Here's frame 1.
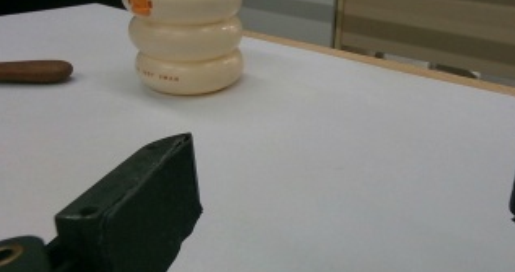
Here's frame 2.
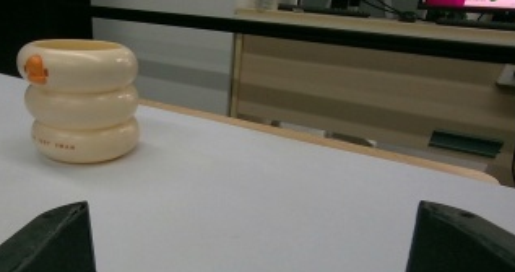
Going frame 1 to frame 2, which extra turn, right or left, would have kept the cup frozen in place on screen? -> Left
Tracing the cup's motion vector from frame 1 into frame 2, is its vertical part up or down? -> Down
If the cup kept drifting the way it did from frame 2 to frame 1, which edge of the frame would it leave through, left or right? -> Right
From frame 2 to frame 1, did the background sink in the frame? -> No
